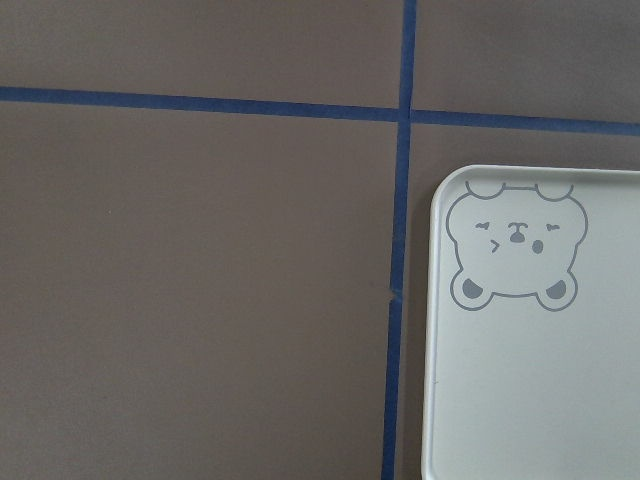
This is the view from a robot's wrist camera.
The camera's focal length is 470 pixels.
* **camera depth of the spot at <150, 48>:** 33 cm
* **camera range to the spot at <363, 325>:** 35 cm
* **line length the spot at <150, 48> to the spot at <103, 452>:** 30 cm
* **the spot at <127, 207> depth from viewpoint:** 34 cm
